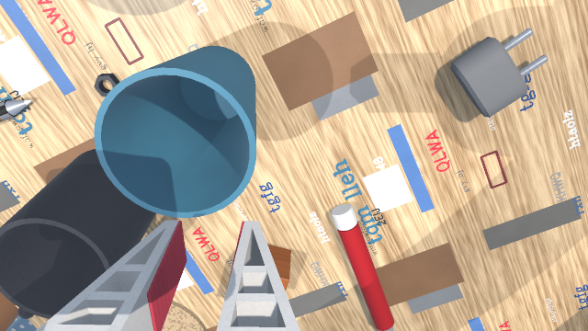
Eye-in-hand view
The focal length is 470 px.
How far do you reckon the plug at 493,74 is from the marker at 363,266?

About 6.1 in, straight-line.

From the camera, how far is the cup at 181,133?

Depth: 10.7 in.

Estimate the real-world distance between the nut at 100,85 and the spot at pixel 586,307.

They're about 15.3 in apart.

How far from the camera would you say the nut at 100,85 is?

Approximately 11.5 in.

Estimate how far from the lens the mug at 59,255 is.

Close to 11.8 in.

